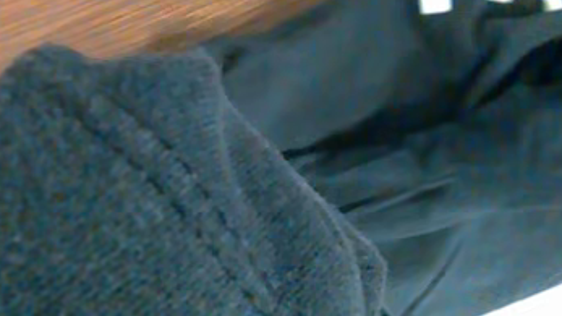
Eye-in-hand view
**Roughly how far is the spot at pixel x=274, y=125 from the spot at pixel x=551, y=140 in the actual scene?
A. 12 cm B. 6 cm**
A

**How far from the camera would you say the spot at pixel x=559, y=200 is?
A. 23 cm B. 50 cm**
A

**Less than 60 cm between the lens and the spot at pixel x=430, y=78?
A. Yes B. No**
A

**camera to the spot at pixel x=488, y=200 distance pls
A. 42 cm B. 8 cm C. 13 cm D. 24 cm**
D

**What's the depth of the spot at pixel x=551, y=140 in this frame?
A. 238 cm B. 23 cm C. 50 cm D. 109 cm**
B

